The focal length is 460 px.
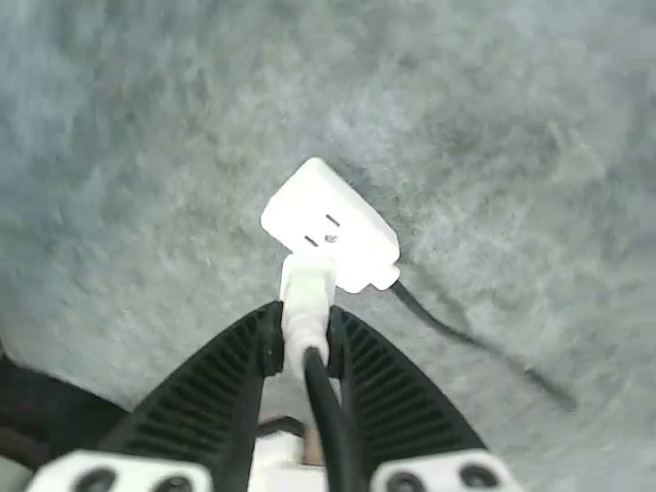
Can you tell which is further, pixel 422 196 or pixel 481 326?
pixel 481 326

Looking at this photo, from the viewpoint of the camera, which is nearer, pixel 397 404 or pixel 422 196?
pixel 397 404

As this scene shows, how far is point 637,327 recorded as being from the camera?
21.5cm

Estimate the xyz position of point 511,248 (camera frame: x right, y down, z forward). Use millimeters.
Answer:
(73, 1, 196)

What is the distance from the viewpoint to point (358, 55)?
160 mm

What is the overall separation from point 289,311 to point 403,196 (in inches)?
3.10

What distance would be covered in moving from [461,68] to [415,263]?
8.0 centimetres

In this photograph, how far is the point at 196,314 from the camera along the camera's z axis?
0.214 m

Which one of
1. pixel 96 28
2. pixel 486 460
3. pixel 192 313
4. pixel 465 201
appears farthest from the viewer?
pixel 192 313

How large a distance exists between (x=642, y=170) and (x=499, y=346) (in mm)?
97

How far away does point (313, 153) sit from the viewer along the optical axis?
17.7cm

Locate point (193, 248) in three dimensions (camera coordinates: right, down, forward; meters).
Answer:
(-0.062, 0.001, 0.198)

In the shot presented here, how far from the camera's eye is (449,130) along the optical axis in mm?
172

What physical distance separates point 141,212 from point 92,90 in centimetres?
4.9

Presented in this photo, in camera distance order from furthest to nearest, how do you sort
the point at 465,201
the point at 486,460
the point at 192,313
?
the point at 192,313, the point at 465,201, the point at 486,460

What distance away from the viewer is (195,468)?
73 mm

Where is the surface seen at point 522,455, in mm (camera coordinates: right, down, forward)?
(103, 116, 259)

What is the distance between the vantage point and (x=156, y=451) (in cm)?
7.8

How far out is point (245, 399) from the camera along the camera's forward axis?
9.5 centimetres

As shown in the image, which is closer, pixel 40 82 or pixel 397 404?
pixel 397 404

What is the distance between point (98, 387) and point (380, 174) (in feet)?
0.594

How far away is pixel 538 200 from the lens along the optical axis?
0.185 meters

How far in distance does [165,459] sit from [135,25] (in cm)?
14.2
